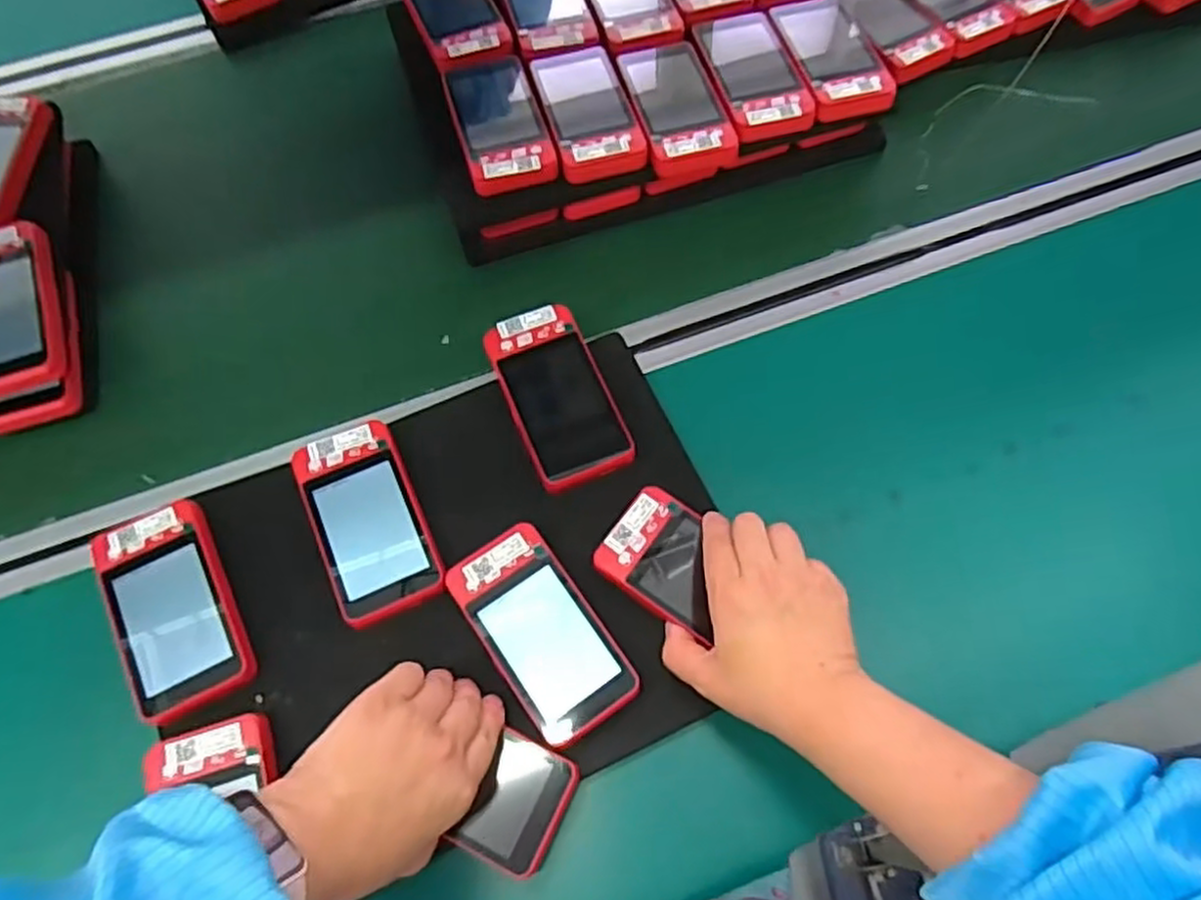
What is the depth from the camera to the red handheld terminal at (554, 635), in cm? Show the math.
Opposite edges: (484, 545), (603, 722)
Actual span parallel to the image plane ~ 12.2 cm
Span in pixels = sqrt((603 - 484)**2 + (722 - 545)**2) = 213 px
Focal length ~ 750 px
Depth = focal length * actual span / span in pixels = 750 * 12.2 / 213 = 43.0 cm
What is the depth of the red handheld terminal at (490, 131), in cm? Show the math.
Opposite edges: (490, 59), (528, 187)
Actual span parallel to the image plane ~ 9.7 cm
Span in pixels = sqrt((528 - 490)**2 + (187 - 59)**2) = 134 px
Depth = focal length * actual span / span in pixels = 750 * 9.7 / 134 = 54.3 cm
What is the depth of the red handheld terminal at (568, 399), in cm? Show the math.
Opposite edges: (518, 314), (595, 478)
Actual span parallel to the image plane ~ 12.0 cm
Span in pixels = sqrt((595 - 518)**2 + (478 - 314)**2) = 181 px
Depth = focal length * actual span / span in pixels = 750 * 12.0 / 181 = 49.7 cm
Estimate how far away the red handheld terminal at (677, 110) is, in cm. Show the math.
Opposite edges: (658, 46), (702, 171)
Actual span parallel to the image plane ~ 9.8 cm
Span in pixels = sqrt((702 - 658)**2 + (171 - 46)**2) = 133 px
Depth = focal length * actual span / span in pixels = 750 * 9.8 / 133 = 55.3 cm
